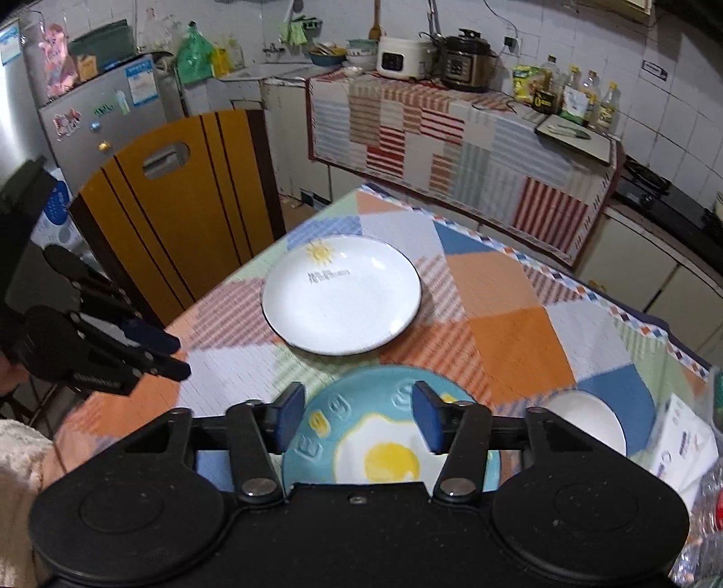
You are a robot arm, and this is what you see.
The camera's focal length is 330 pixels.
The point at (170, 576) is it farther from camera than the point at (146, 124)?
no
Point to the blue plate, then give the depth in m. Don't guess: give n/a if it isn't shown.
(384, 462), 0.298m
